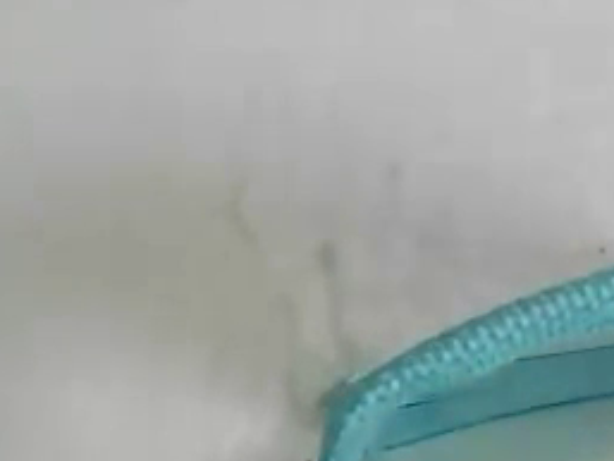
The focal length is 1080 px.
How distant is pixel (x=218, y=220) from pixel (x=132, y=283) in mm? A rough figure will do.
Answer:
29 millimetres
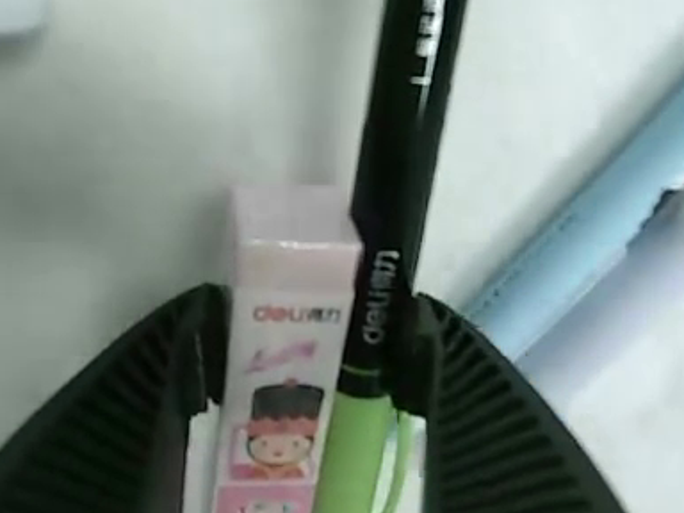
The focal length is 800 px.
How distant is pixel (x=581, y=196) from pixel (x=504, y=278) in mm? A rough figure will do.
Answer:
23 millimetres
